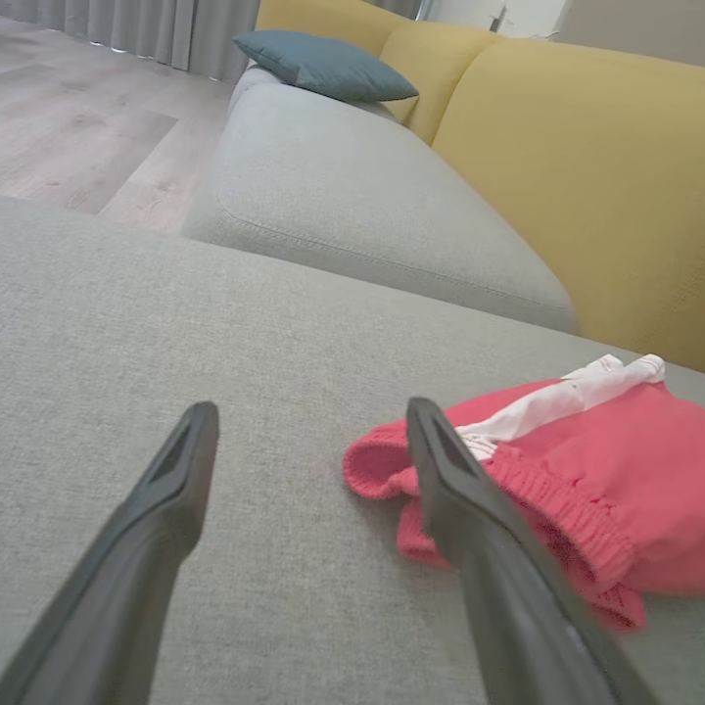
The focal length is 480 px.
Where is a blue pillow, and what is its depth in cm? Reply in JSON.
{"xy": [324, 68], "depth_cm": 145.0}
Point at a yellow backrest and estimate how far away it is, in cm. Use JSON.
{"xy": [662, 196], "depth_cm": 63.6}
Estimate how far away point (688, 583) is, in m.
0.188
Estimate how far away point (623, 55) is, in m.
0.861
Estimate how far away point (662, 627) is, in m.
0.211
